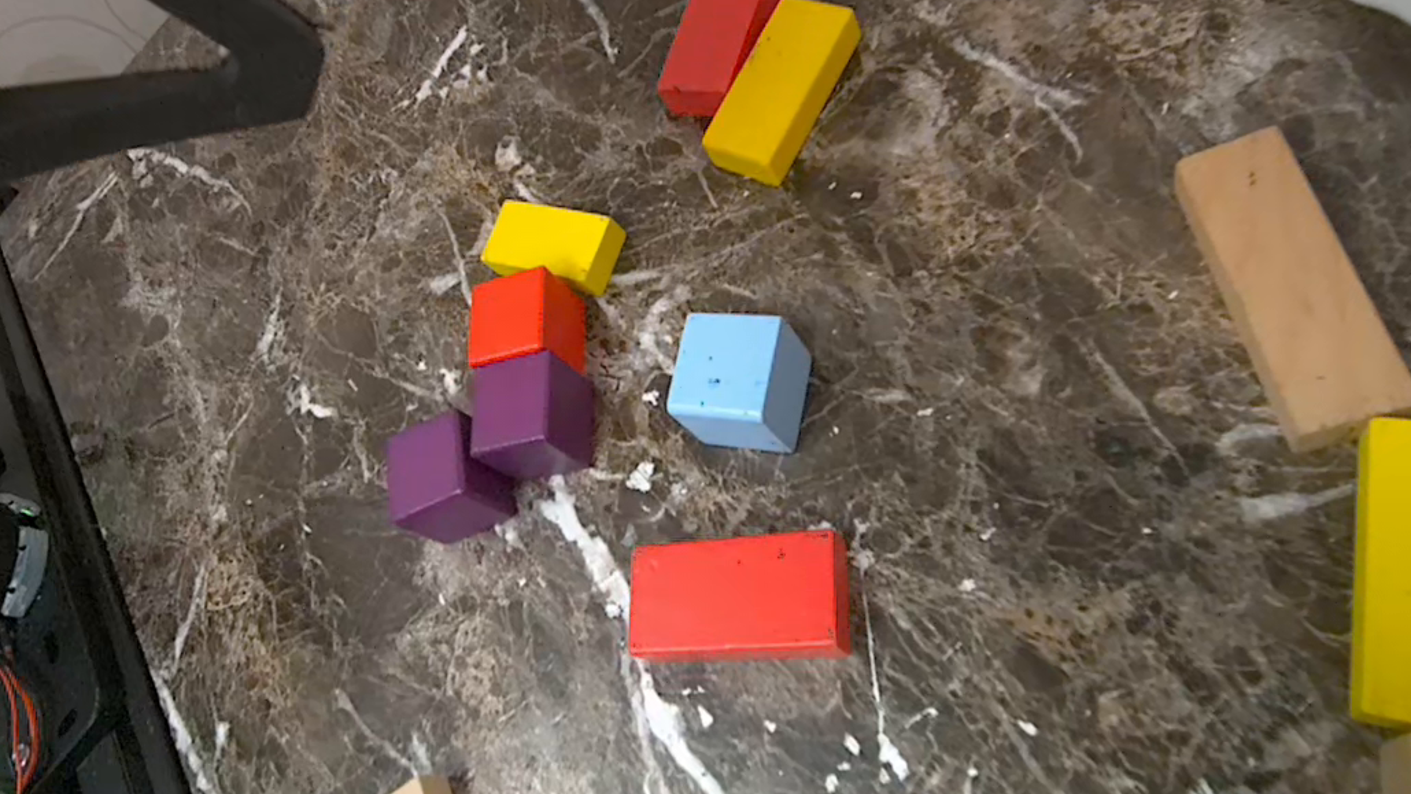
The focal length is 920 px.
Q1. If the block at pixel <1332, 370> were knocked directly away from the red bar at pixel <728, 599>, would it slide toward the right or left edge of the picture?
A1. right

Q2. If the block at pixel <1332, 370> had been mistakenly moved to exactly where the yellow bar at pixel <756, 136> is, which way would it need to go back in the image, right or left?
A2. right

